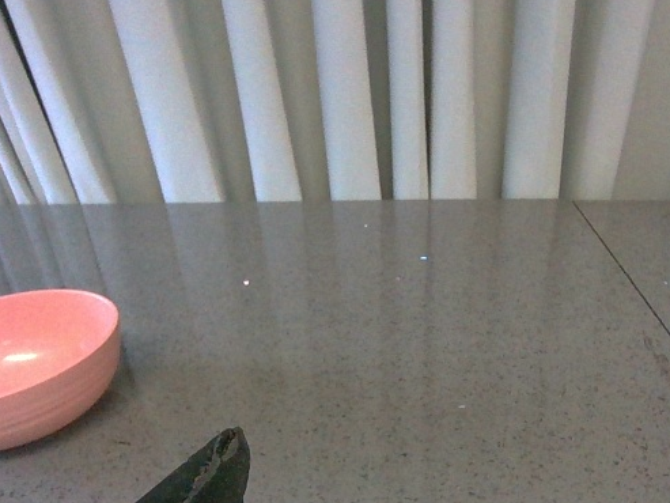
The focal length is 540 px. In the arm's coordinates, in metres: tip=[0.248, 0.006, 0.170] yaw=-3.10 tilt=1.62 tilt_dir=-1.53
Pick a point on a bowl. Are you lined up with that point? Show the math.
Bowl: pixel (33, 359)
Spot straight below the gripper: below the picture
Error right in the picture ≈ -0.276 m
Error up in the picture ≈ 0.243 m
Picture right, in the arm's axes = (cos(yaw), sin(yaw)) = (cos(-3.10), sin(-3.10)) = (-0.999, -0.042)
Picture up, in the arm's axes = (-sin(yaw), cos(yaw)) = (0.042, -0.999)
Move = error right × picture right + error up × picture up = -0.276 × (-0.999, -0.042) + 0.243 × (0.042, -0.999) = (0.286, -0.231) m
New position = tip + move = (0.248, 0.006) + (0.286, -0.231) = (0.534, -0.225) m
Length of the move = √(0.286² + (-0.231)²) = 0.368 m
Lined up (within 0.02 m)? 0.368 ≥ 0.02, so no
